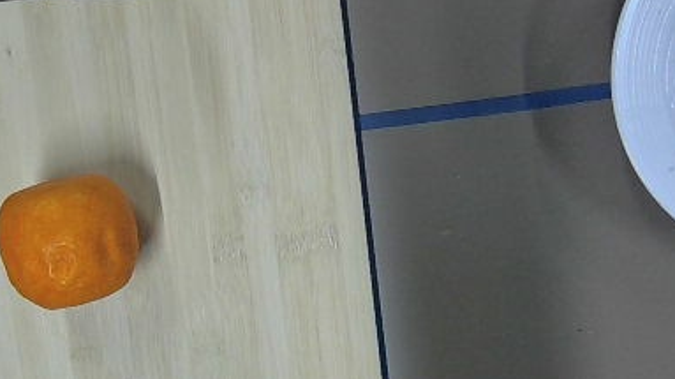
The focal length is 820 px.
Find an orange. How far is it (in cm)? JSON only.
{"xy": [69, 240], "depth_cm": 43.2}
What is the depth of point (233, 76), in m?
0.479
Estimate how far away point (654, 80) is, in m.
0.466
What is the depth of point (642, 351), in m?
0.511
